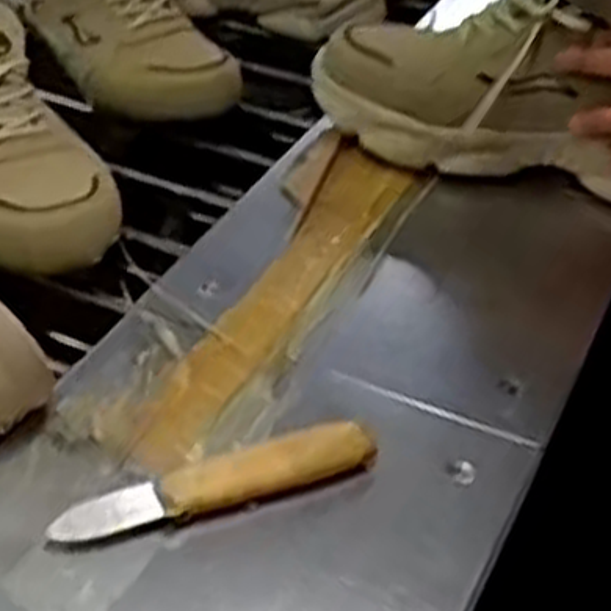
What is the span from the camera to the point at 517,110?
80.7 centimetres

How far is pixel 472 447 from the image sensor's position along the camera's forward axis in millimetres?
627

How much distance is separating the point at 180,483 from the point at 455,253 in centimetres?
35.9

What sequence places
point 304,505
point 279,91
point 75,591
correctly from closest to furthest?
point 75,591
point 304,505
point 279,91

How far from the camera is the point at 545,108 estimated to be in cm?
79.3

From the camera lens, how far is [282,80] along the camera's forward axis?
1.025 m

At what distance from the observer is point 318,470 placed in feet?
1.952

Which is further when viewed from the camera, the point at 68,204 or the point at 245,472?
the point at 68,204

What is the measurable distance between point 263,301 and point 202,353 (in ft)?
0.184

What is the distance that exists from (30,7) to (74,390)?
1.526 ft

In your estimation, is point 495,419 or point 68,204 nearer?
point 495,419

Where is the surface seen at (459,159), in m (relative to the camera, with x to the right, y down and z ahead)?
(0.098, -0.094, 0.800)

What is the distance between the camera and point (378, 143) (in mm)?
810

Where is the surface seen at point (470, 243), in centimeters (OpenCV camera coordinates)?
(11.3, -4.3, 86.3)

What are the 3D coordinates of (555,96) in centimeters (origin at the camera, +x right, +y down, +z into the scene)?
(15.5, -13.1, 78.5)

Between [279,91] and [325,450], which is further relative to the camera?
[279,91]

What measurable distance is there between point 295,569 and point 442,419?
0.128 metres

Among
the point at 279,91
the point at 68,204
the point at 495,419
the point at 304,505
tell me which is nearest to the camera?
the point at 304,505

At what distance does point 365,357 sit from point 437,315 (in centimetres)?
6.8

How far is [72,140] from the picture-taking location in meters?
0.770

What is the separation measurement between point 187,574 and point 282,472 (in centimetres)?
7.2

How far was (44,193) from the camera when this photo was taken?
2.442ft

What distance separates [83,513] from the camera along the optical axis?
0.552 meters
